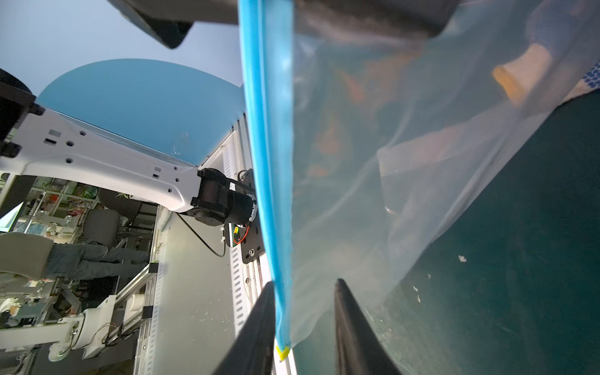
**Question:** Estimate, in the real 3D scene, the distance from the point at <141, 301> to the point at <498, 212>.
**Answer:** Around 955 millimeters, point to point.

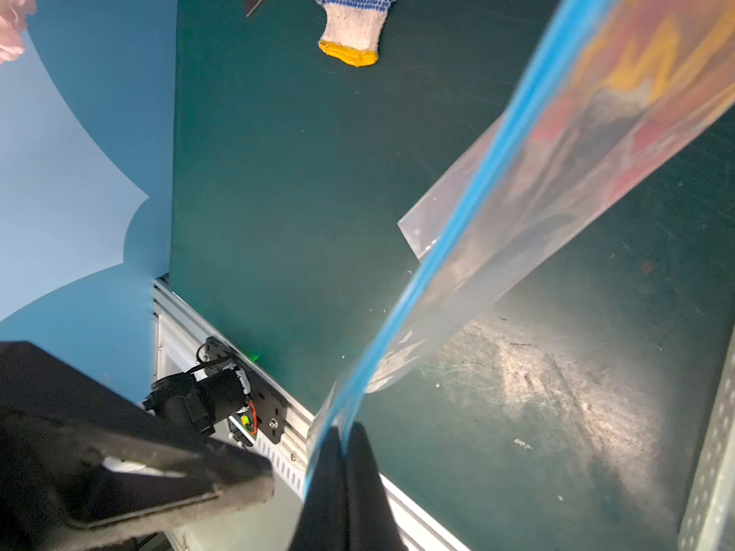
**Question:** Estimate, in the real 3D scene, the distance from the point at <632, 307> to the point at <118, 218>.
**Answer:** Around 735 millimeters, point to point.

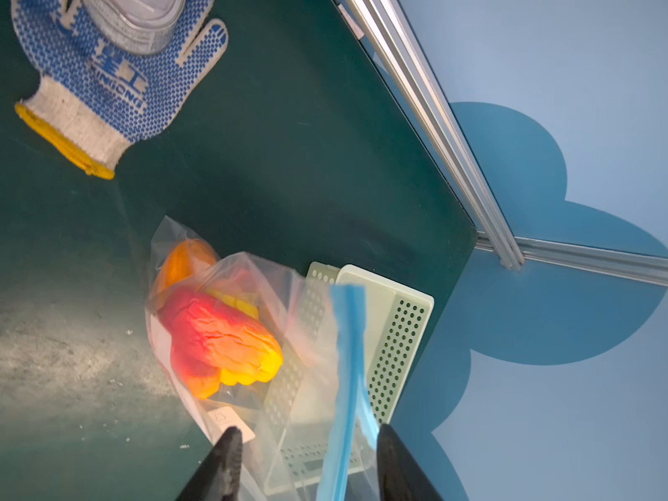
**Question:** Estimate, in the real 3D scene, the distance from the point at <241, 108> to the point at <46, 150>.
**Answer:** Around 189 millimeters, point to point.

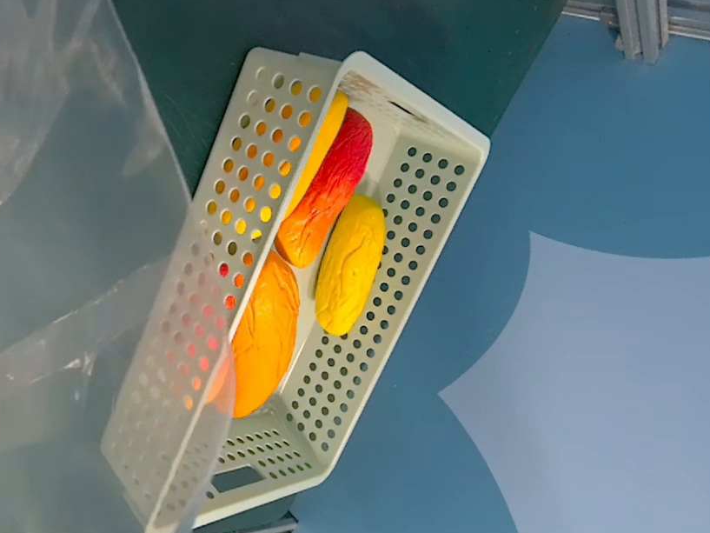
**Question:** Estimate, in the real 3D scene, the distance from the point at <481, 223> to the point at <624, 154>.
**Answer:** Around 149 millimeters, point to point.

